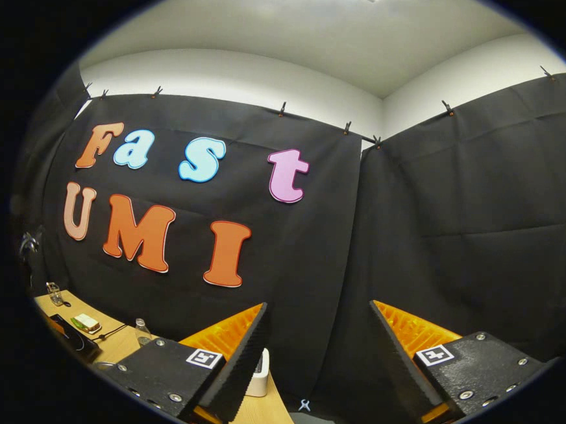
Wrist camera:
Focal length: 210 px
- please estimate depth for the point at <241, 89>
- Roughly 1.59 meters.
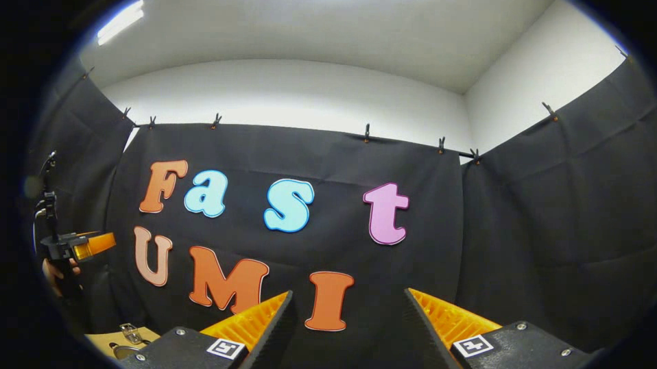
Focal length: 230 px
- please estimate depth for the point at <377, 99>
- Roughly 1.74 meters.
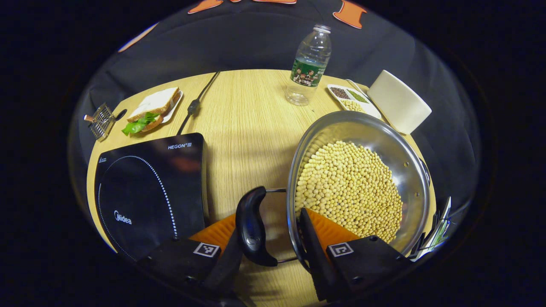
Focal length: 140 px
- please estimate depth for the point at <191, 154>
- Roughly 0.12 meters.
